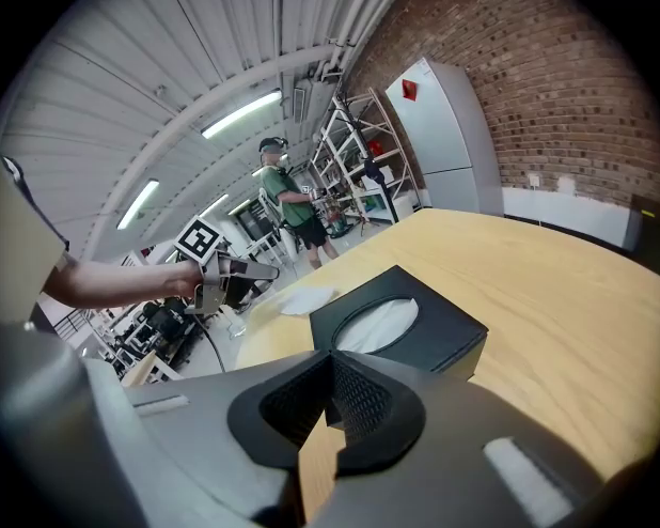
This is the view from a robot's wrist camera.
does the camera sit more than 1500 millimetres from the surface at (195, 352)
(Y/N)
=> Y
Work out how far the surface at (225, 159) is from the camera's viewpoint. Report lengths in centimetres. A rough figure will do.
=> Approx. 308 centimetres
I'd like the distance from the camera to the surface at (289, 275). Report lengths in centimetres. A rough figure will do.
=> Approx. 296 centimetres
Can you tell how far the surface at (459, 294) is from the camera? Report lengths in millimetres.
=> Approx. 172 millimetres
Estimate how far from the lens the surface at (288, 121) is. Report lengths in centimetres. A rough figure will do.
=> Approx. 305 centimetres
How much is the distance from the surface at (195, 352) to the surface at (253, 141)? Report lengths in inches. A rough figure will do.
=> Approx. 182 inches
